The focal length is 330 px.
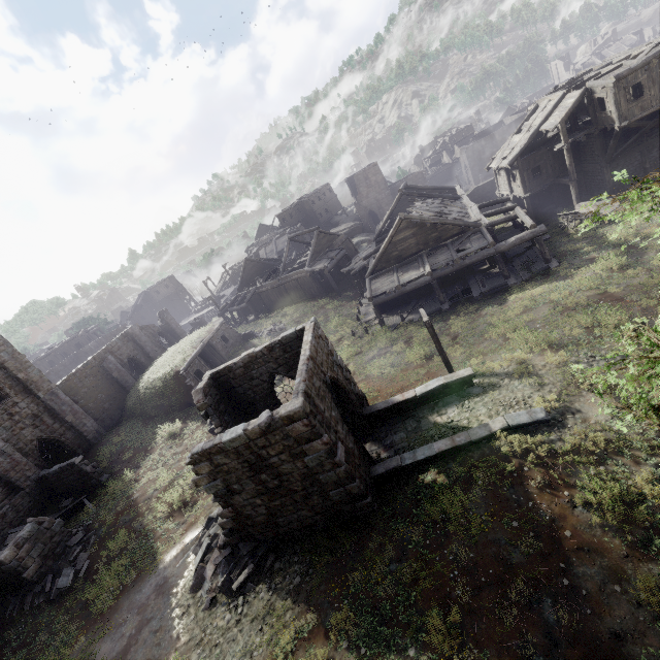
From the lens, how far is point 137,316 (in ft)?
237

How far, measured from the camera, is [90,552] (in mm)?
15227

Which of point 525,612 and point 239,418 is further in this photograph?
point 239,418

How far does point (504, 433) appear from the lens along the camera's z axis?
10422mm

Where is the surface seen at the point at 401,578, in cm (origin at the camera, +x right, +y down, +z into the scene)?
(181, 628, 835)

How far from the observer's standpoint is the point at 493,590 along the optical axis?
23.9ft

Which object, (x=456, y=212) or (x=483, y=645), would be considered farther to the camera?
(x=456, y=212)

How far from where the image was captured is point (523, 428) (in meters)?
10.6

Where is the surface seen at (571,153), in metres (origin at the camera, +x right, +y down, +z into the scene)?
(18.55, -13.57, 25.31)

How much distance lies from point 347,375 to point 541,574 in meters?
9.07

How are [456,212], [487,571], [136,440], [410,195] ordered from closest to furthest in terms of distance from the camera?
[487,571], [136,440], [456,212], [410,195]

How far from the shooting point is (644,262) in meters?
17.1

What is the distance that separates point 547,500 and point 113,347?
1281 inches

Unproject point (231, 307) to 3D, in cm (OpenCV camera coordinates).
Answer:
(-1275, -287, 4272)

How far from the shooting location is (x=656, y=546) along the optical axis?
7027 millimetres

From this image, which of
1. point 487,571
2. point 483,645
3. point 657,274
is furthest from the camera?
point 657,274

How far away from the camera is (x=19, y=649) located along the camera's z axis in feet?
41.1

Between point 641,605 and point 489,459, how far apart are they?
4.05 m

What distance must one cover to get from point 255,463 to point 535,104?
124 ft

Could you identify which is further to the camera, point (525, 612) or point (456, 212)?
point (456, 212)

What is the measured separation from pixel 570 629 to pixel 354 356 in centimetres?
1747

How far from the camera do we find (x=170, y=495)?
1670 centimetres

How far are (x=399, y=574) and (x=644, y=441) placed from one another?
749 cm
